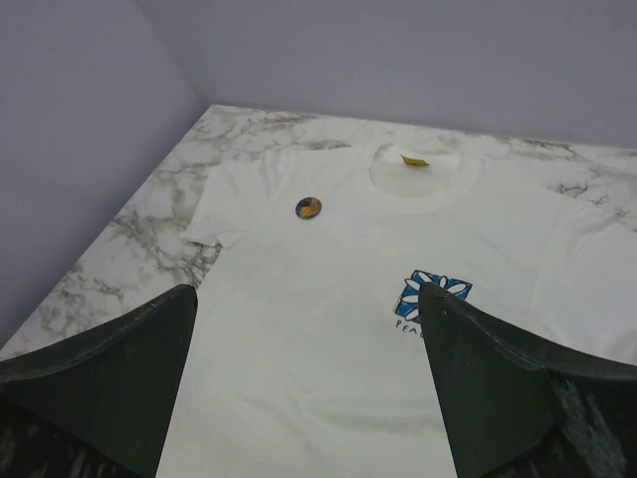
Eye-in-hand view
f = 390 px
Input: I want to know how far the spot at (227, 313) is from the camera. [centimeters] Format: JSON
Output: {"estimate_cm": 57.6}
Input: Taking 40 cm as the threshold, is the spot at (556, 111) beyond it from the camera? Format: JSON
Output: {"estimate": true}
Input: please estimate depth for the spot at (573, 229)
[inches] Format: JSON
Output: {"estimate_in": 18.8}
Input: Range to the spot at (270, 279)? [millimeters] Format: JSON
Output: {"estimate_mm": 586}
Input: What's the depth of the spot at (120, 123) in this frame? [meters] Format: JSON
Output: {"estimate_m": 0.808}
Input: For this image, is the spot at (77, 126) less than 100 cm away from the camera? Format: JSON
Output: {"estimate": true}
